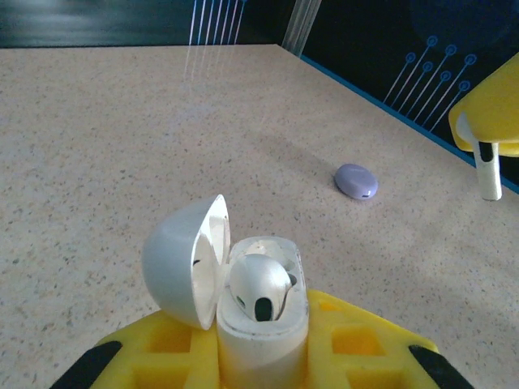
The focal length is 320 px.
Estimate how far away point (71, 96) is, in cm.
34.3
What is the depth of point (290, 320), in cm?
6.4
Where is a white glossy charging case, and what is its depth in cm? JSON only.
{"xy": [259, 341], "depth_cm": 6.0}
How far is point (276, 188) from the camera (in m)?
0.330
